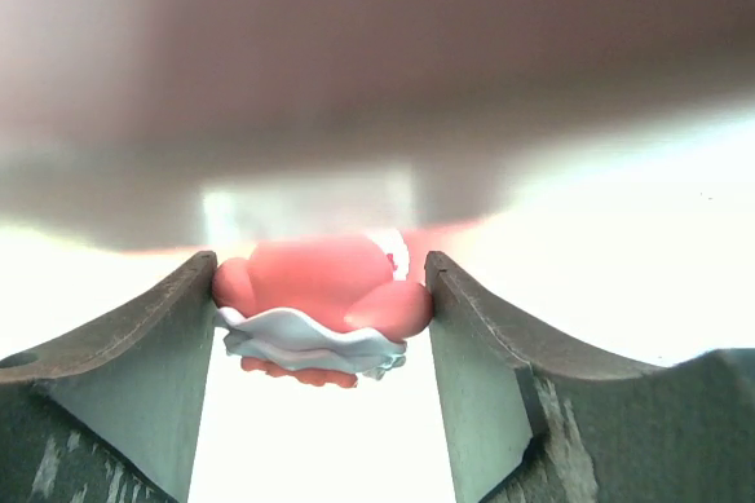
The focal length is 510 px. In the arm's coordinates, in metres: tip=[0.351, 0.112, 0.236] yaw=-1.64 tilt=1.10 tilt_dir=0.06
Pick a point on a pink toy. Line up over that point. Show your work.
Pink toy: at (339, 295)
Spot straight below the gripper: (324, 262)
Offset right in the picture ≈ 0.008 m
Offset up in the picture ≈ -0.010 m
Picture right, in the arm's axes = (cos(yaw), sin(yaw)) = (cos(-1.64), sin(-1.64)) = (-0.069, -0.998)
Picture up, in the arm's axes = (-sin(yaw), cos(yaw)) = (0.998, -0.069)
Move = offset right × picture right + offset up × picture up = 0.008 × (-0.069, -0.998) + (-0.010) × (0.998, -0.069) = (-0.011, -0.007) m
Goal = tip + move = (0.351, 0.112) + (-0.011, -0.007) = (0.340, 0.105) m
Distance to move = √((-0.011)² + (-0.007)²) = 0.013 m
Already lined up (within 0.02 m)? 0.013 < 0.02, so yes
